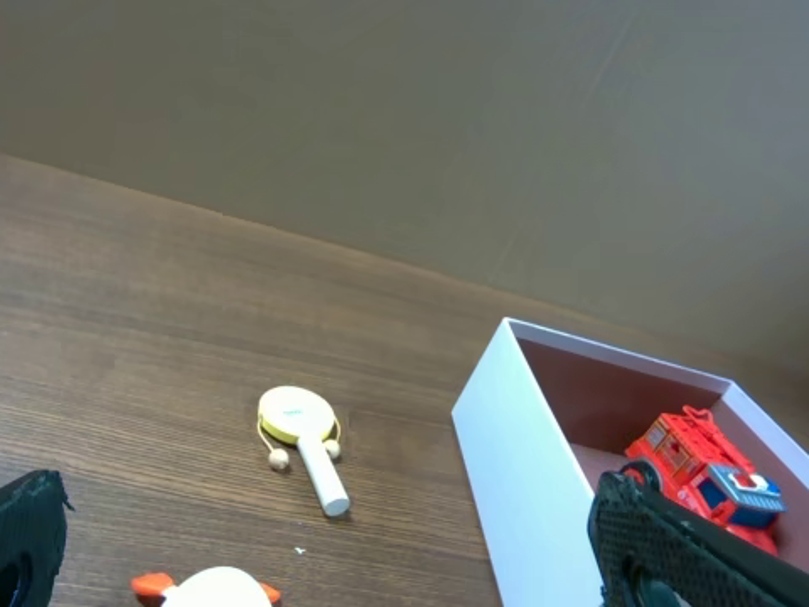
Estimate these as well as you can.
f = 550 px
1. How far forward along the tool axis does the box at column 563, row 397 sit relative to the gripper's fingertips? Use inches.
10.2 inches
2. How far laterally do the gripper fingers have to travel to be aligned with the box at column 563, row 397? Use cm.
16.8 centimetres to the right
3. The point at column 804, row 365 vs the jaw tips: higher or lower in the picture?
higher
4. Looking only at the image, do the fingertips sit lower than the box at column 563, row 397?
yes
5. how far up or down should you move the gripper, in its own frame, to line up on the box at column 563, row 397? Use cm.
16.3 centimetres down
